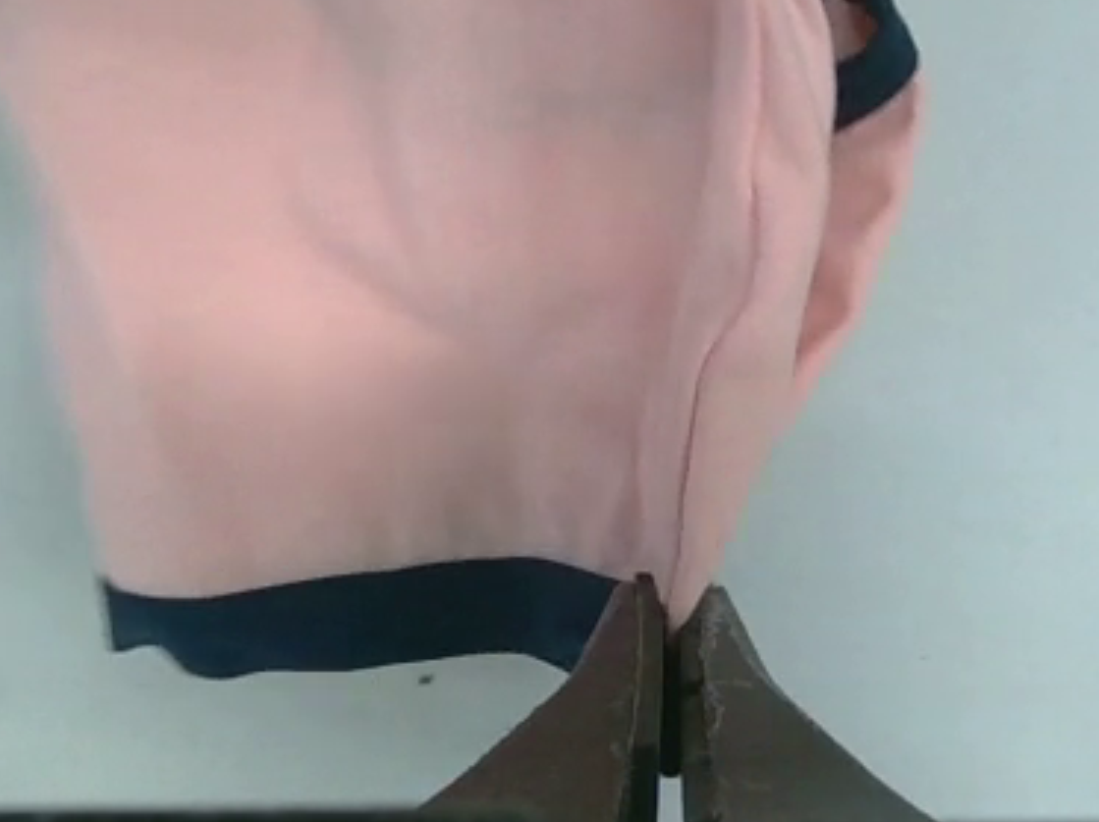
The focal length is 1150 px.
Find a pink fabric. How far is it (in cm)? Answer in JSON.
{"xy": [464, 219], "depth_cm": 17.8}
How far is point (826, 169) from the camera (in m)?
0.160
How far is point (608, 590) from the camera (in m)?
0.187
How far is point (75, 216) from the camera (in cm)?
18.2
